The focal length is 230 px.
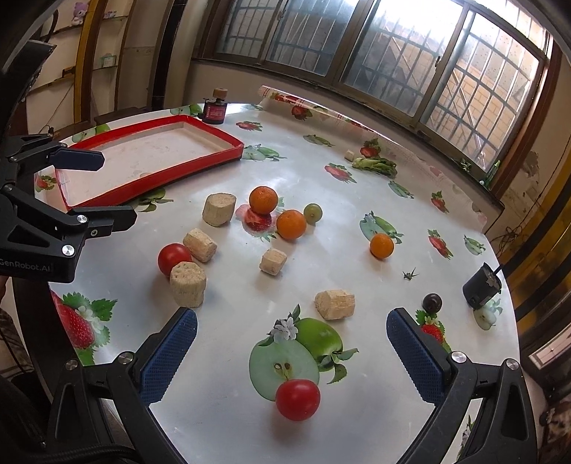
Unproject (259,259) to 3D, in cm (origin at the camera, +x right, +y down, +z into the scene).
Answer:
(-2.7, 2.8, 23.3)

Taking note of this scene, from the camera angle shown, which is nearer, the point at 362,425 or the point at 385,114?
the point at 362,425

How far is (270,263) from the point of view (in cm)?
20.9

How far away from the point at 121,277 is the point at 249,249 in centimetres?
13.6

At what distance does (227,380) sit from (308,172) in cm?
36.7

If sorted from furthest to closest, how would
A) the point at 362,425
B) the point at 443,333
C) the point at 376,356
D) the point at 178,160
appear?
the point at 178,160, the point at 443,333, the point at 376,356, the point at 362,425

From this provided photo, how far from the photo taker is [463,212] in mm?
569

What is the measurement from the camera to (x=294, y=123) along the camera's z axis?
26.70 inches

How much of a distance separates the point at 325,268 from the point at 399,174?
20.12 inches

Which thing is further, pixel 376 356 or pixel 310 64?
pixel 310 64

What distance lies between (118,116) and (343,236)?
5.565 ft

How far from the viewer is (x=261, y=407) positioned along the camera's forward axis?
12.8 centimetres

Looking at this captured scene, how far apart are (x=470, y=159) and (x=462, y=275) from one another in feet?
3.821

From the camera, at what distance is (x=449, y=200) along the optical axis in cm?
58.1

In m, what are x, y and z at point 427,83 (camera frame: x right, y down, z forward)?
(0.923, -0.997, 1.040)

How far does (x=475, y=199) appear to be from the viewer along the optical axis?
1019 mm

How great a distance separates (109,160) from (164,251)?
253 millimetres

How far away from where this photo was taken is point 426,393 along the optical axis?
58 millimetres

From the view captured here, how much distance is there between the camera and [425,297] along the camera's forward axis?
250 millimetres

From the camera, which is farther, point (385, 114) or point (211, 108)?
point (385, 114)

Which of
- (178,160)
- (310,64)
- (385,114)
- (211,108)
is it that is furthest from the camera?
(310,64)

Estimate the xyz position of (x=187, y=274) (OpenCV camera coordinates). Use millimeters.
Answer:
(-74, 31, 158)

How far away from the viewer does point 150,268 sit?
0.184 meters
